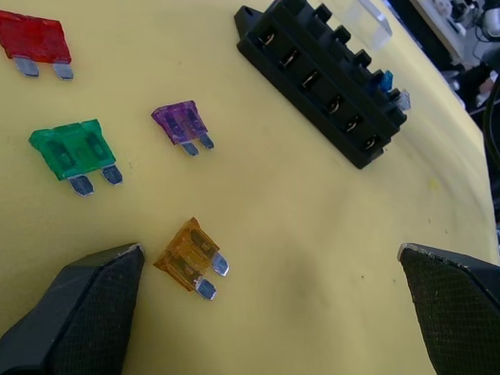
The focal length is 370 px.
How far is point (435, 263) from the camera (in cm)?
8.4
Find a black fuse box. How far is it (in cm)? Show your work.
Pixel: (321, 80)
Endpoints: (291, 102), (346, 45)
Apparent span = √((346 - 291)² + (102 - 45)²) = 79 px
Physical span ≈ 4.0 cm
Depth = focal length × physical span / apparent span = 370 × 4.0 / 79 = 18.7 cm
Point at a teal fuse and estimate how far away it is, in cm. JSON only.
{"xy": [387, 80], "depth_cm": 20.3}
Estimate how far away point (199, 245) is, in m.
0.109
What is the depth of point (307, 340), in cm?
11.8
